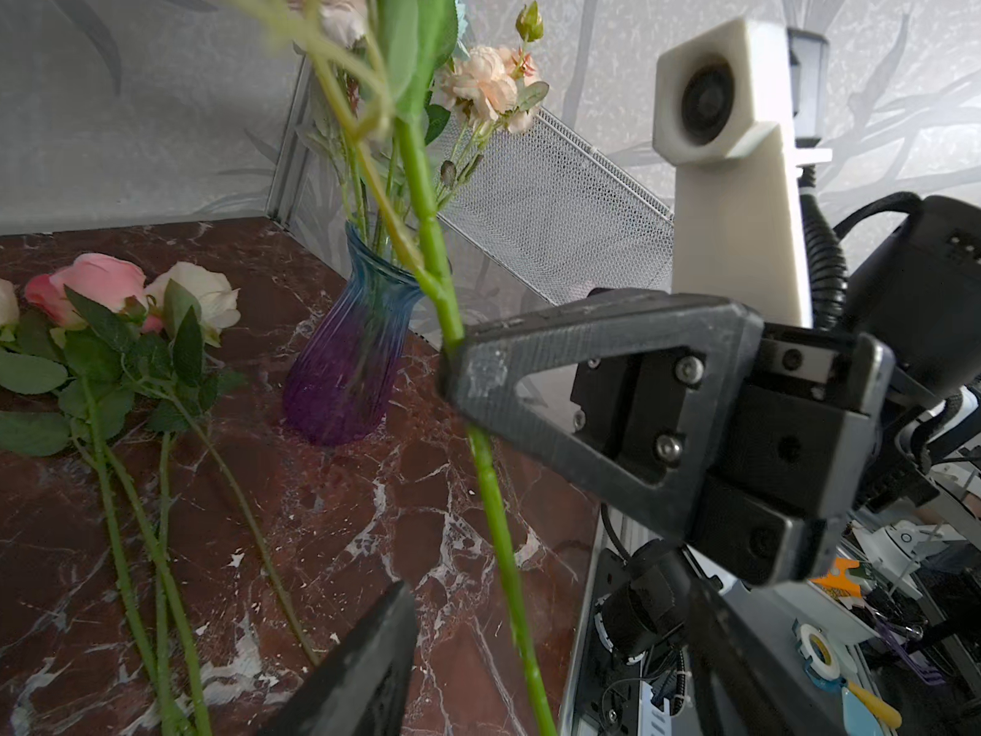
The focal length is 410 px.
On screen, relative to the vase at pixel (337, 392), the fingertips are lower.
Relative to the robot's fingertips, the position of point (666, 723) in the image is lower.
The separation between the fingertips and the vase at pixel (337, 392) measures 39 cm.
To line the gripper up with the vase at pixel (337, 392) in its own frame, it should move 21 cm to the left and 12 cm down.
